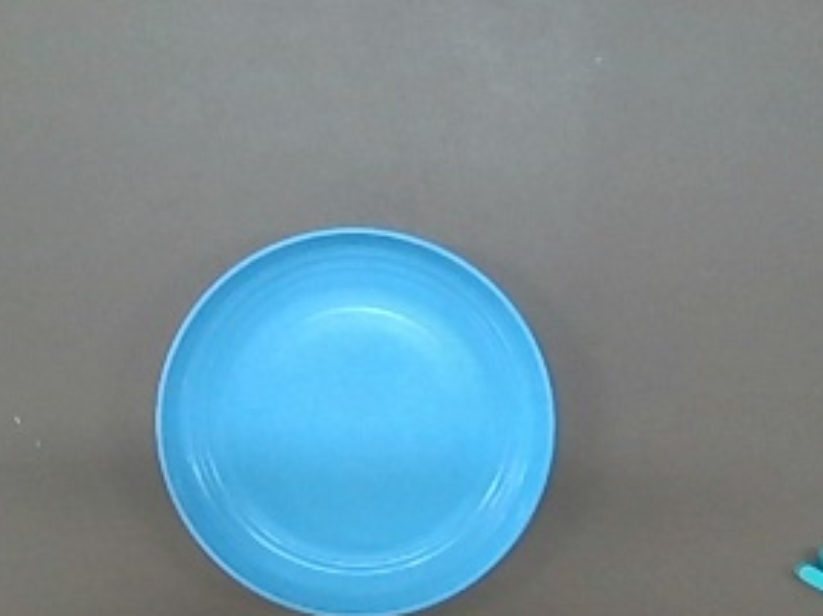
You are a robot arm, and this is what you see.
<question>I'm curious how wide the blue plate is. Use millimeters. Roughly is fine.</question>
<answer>197 mm</answer>
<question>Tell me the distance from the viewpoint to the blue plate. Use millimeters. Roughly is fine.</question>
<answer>572 mm</answer>
